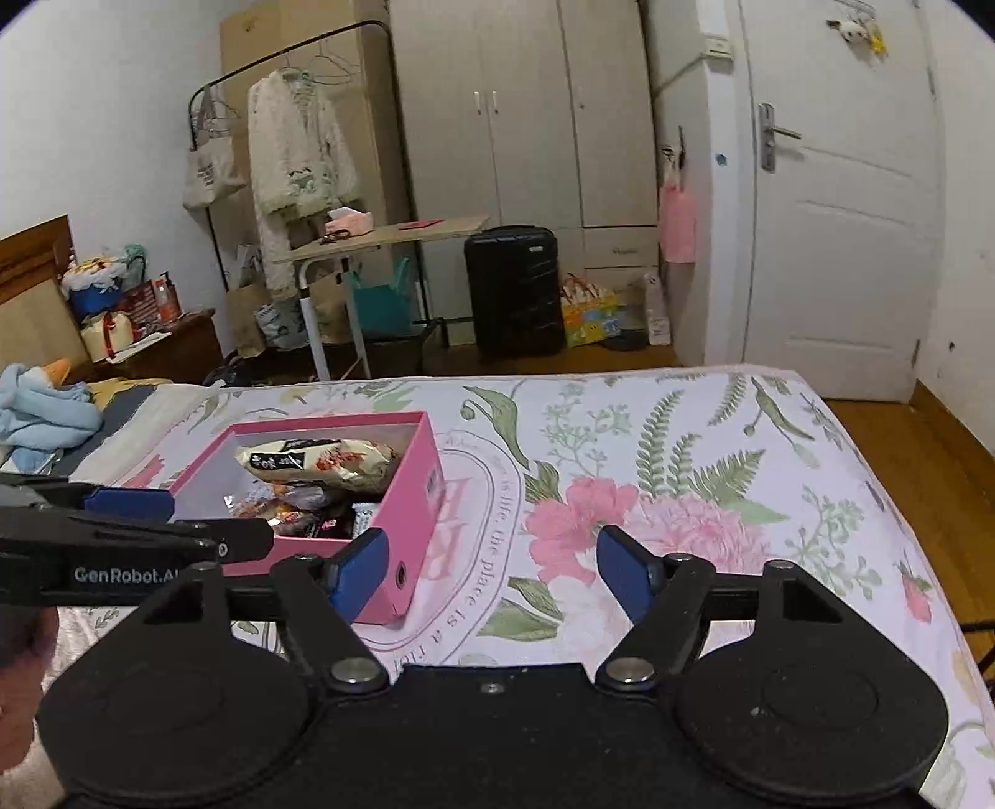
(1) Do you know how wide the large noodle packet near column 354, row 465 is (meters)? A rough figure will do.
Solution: Roughly 0.04 meters.
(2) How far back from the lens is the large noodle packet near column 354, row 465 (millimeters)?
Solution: The large noodle packet near column 354, row 465 sits about 426 millimeters away.
